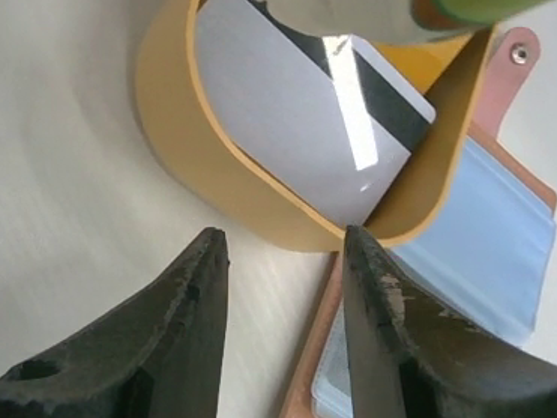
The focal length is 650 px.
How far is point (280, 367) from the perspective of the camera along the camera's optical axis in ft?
0.701

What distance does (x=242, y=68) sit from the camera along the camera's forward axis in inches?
7.61

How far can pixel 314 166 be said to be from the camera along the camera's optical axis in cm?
20.8

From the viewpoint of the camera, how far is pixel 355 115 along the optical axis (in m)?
0.212

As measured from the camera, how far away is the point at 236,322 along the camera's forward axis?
0.207 meters

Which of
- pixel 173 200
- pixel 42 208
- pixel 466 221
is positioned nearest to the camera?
pixel 42 208

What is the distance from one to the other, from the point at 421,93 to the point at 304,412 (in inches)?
4.64

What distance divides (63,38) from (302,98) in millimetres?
74

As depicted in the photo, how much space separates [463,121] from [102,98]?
0.376 feet

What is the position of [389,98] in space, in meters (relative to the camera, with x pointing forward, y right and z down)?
(0.217, 0.038, -0.038)

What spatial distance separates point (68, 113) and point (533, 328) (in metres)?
0.204

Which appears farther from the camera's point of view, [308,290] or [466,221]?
[466,221]

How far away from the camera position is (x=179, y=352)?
0.274 ft

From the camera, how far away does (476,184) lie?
27.0 cm

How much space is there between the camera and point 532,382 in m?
0.064

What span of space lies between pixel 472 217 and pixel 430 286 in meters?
0.038

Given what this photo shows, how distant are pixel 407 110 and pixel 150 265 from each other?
0.100 metres

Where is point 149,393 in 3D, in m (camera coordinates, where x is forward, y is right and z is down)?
(0.067, -0.013, 0.018)

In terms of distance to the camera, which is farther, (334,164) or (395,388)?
(334,164)

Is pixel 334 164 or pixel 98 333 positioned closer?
pixel 98 333

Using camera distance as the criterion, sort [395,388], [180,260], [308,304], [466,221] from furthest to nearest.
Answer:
[466,221] > [308,304] > [180,260] > [395,388]

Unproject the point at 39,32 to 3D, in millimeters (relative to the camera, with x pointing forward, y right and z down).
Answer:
(183, -68, -50)

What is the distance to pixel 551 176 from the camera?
31.9cm
